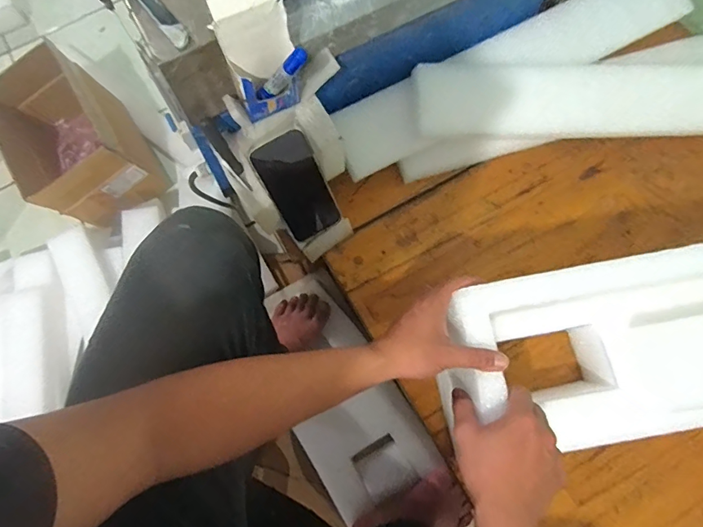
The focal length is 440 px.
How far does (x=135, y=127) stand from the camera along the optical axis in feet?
3.420

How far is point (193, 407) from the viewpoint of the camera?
355mm

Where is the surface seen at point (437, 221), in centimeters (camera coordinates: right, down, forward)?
(13.3, -6.7, 72.0)

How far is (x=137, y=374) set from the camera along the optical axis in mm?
403

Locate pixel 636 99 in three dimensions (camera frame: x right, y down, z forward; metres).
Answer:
(0.433, -0.252, 0.724)

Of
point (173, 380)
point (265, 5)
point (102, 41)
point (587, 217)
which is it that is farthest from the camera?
point (102, 41)

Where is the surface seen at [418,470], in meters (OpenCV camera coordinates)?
(0.113, 0.364, 0.806)

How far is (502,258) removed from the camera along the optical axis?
0.708 meters

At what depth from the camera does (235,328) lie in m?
0.436

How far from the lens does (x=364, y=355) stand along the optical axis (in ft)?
1.503

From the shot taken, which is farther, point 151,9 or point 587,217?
point 587,217

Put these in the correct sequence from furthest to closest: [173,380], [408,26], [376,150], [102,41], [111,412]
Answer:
[102,41] > [376,150] > [408,26] > [173,380] > [111,412]

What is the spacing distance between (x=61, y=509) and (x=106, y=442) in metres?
0.048

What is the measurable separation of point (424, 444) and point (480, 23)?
0.699 m

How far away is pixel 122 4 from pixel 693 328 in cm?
76.3

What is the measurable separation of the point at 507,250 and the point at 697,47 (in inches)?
18.04

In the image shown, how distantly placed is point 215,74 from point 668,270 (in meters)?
0.552

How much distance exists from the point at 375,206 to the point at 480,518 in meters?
0.449

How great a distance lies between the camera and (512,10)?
69.3 cm

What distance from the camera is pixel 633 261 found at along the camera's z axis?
0.535 metres

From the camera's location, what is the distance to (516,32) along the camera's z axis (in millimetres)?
707

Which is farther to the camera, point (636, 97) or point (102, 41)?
point (102, 41)

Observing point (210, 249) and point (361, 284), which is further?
point (361, 284)
